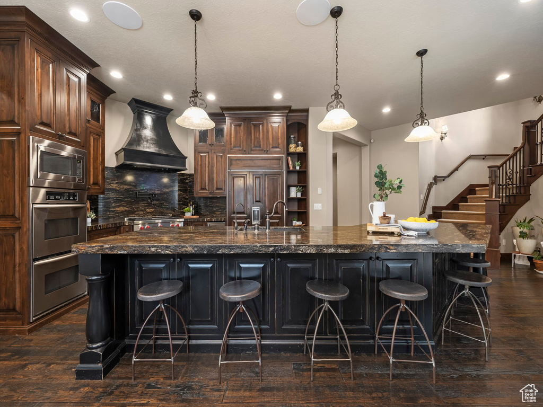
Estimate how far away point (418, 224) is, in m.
1.837
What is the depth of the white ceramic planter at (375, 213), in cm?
230.5
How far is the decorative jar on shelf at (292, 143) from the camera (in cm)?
456.2
